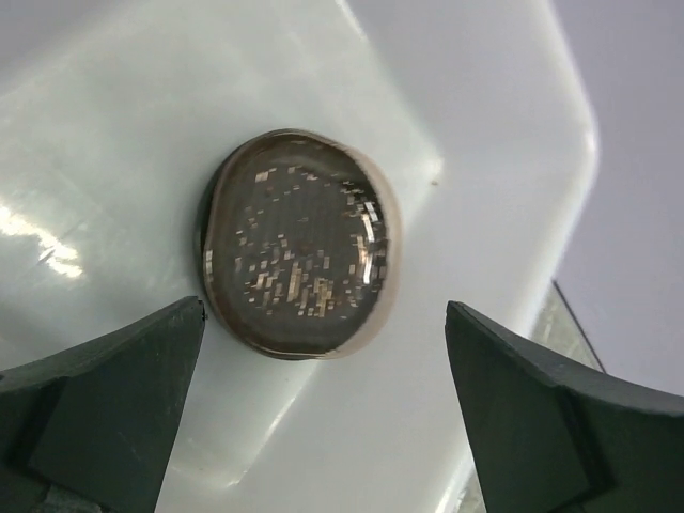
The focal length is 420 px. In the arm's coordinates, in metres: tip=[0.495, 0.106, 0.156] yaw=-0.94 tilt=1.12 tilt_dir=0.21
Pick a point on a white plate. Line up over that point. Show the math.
White plate: pixel (460, 95)
Spot straight below the gripper: (189, 301)
Offset right in the image ~ 0.186 m
Offset up in the image ~ 0.165 m
Image right, in the arm's axes = (cos(yaw), sin(yaw)) = (cos(-0.94), sin(-0.94)) = (0.590, -0.808)
Image up, in the arm's axes = (-sin(yaw), cos(yaw)) = (0.808, 0.590)
Move = offset right * image right + offset up * image up = 0.186 * (0.590, -0.808) + 0.165 * (0.808, 0.590) = (0.243, -0.053) m
Target = tip + move = (0.495, 0.106) + (0.243, -0.053) = (0.738, 0.053) m
Length of the move = sqrt(0.243**2 + (-0.053)**2) = 0.249 m
Already lined up (within 0.02 m)? 0.249 >= 0.02, so no
